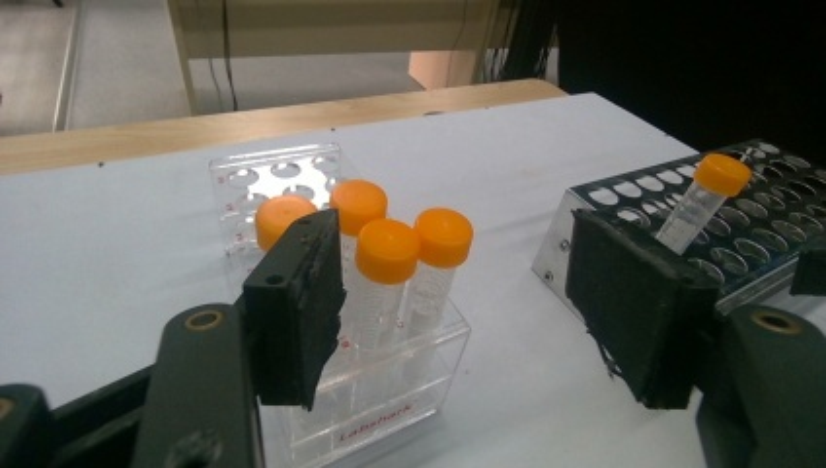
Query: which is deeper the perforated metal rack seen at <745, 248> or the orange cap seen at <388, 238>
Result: That's the perforated metal rack.
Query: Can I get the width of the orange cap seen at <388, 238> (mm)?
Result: 19 millimeters
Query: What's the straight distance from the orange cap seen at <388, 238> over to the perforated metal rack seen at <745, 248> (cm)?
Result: That's roughly 22.5 centimeters.
